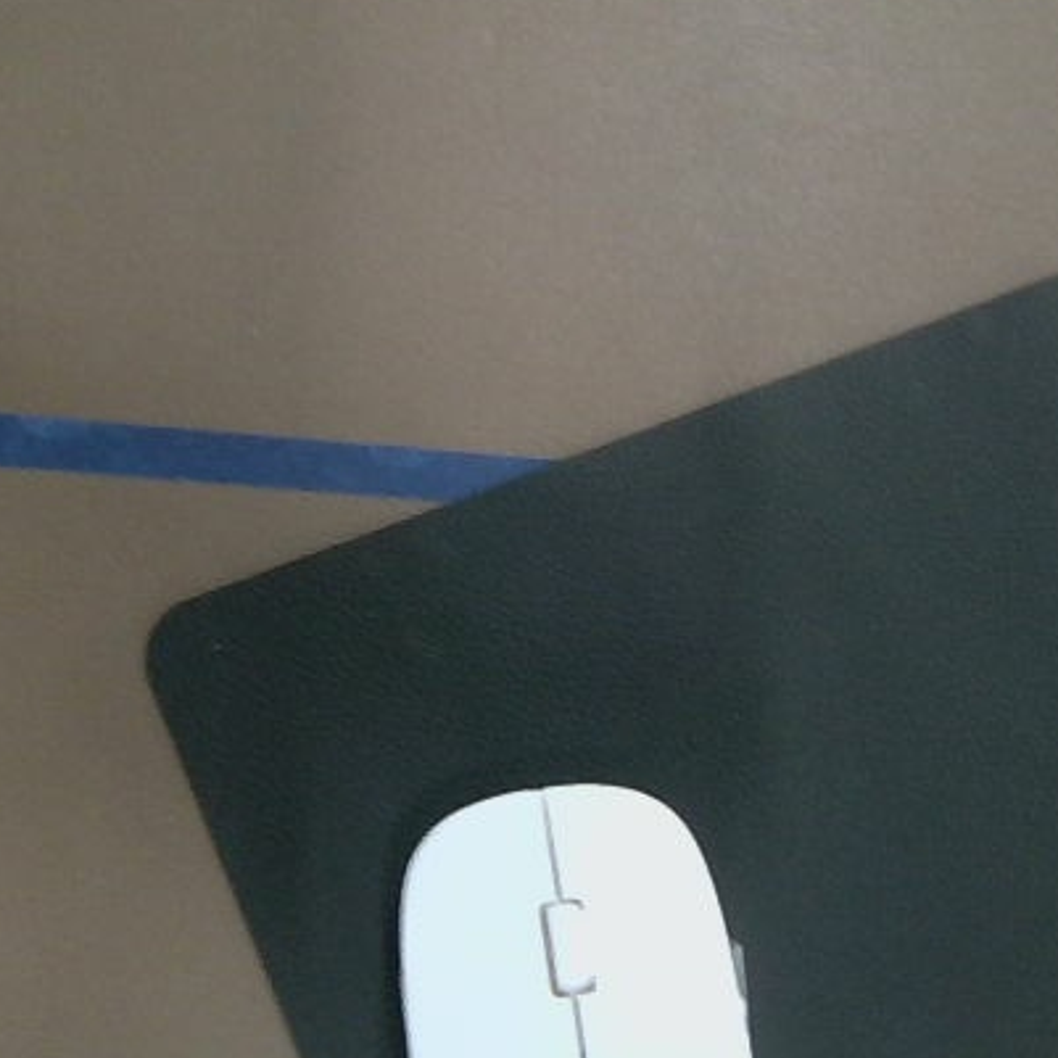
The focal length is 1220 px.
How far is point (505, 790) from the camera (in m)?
0.23
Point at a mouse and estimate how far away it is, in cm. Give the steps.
Location: (571, 982)
Edge pixels: (406, 1037), (741, 995)
Size in pixels = sqrt((741 - 406)^2 + (1037 - 995)^2) = 338 px
Physical size ≈ 6.0 cm
Distance from the camera = focal length * physical size / size in pixels = 1220 * 6.0 / 338 = 21.7 cm
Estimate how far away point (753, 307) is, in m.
0.25
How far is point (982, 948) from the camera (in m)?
0.24
